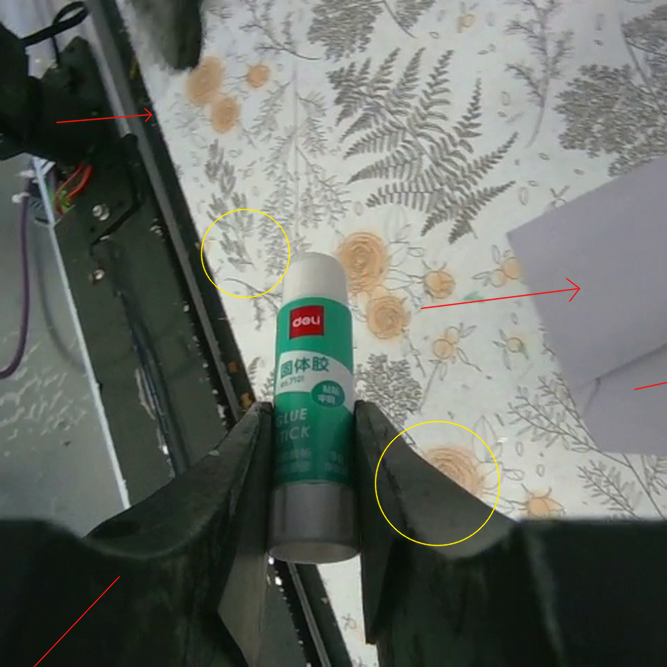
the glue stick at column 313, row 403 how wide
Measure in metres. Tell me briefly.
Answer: 0.018 m wide.
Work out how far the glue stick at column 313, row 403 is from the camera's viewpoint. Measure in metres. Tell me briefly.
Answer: That's 0.135 m.
